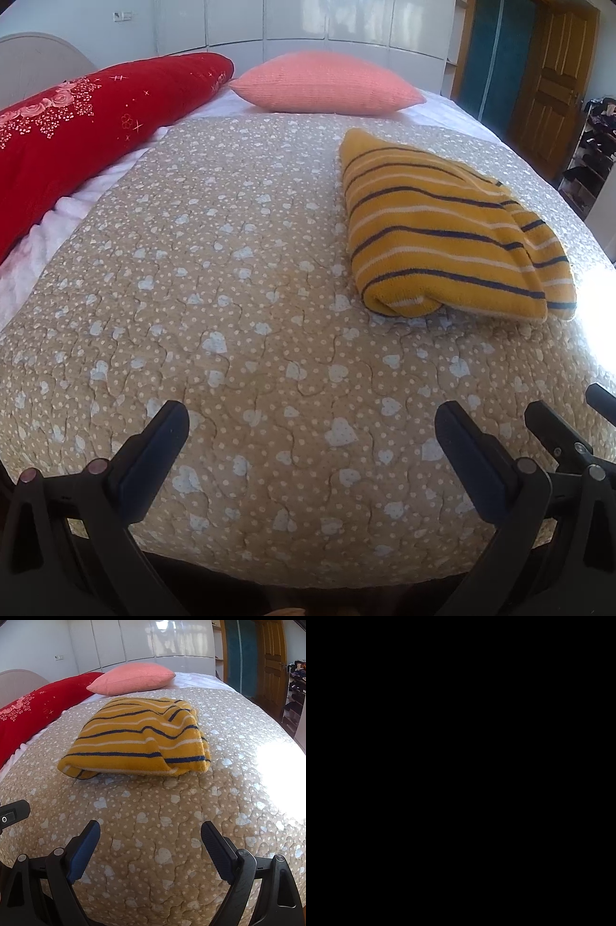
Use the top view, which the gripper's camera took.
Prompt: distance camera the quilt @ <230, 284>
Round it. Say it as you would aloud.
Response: twenty-three centimetres

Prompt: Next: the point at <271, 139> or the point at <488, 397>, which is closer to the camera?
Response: the point at <488, 397>

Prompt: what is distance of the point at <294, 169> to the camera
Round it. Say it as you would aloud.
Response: thirty-six centimetres

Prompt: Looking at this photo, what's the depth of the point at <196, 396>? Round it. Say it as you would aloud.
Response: seventeen centimetres

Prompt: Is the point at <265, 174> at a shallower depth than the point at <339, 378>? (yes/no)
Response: no

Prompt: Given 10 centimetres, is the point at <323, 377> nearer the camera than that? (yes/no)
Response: no

